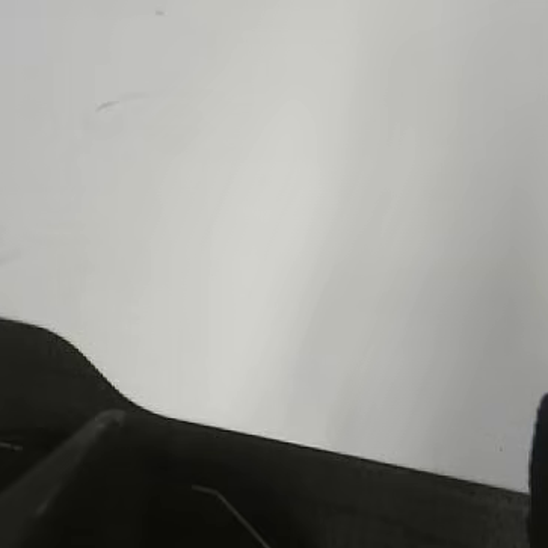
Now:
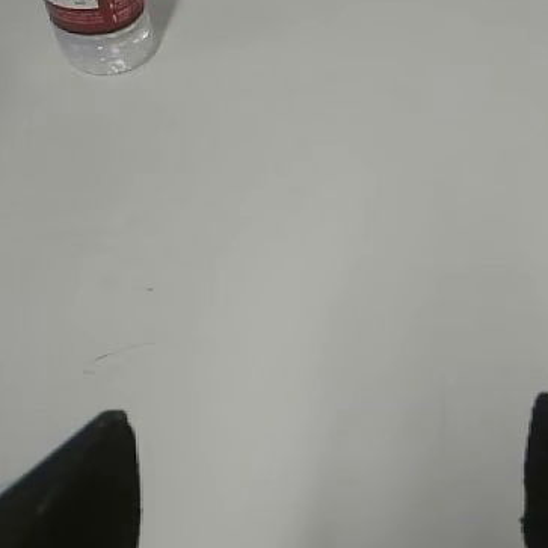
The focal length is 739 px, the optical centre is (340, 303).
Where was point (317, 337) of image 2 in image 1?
[370, 110]
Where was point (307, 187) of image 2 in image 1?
out of view
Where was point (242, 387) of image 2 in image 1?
[275, 167]
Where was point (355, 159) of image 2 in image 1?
out of view
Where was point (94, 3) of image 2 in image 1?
out of view
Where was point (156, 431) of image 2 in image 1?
[175, 213]
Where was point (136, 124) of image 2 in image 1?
out of view
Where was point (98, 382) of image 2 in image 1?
[107, 147]
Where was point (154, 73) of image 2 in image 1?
out of view
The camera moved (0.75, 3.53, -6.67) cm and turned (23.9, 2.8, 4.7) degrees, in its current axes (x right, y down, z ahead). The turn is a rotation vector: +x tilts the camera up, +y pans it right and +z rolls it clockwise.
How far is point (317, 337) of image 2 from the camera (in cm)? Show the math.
Same point in image 1: (370, 110)
Lens distortion: small
With the camera's turn undone = (370, 110) rotated by (-23.9, -2.8, -4.7) degrees = (330, 423)
Shift in y = 423 - 337 = 86 px
Pixels from centre = 423 - 303 = 120 px
Depth = (focal length * move down - pixels from centre * move ahead) / shift = (739 * 3.53 - 120 * (-6.67)) / 86 = (2608.67 - (-800.4)) / 86 = 3409.07 / 86 = 39.6 cm
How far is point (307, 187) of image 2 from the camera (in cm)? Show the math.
Same point in image 1: out of view, so can't triangulate
Depth by eye ≈ 45.4 cm
